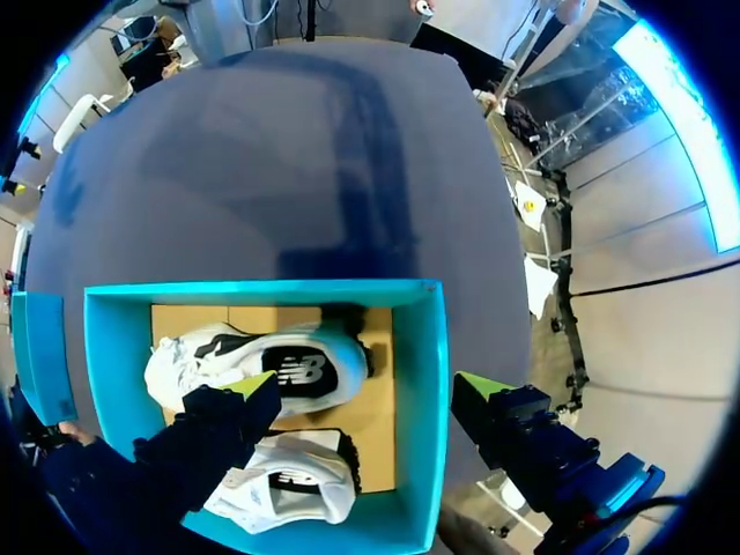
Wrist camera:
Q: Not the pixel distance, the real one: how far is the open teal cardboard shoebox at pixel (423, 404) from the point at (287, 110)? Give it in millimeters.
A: About 476 millimeters.
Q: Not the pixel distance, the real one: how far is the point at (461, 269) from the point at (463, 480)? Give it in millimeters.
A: About 350 millimeters.
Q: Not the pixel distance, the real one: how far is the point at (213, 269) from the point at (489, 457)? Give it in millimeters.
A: About 349 millimeters.
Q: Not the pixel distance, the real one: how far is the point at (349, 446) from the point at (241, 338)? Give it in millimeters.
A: About 193 millimeters.
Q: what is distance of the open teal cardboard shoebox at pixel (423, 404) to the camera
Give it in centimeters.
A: Around 19.2 centimeters.
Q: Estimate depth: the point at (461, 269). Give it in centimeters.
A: About 33.1 centimeters from the camera.
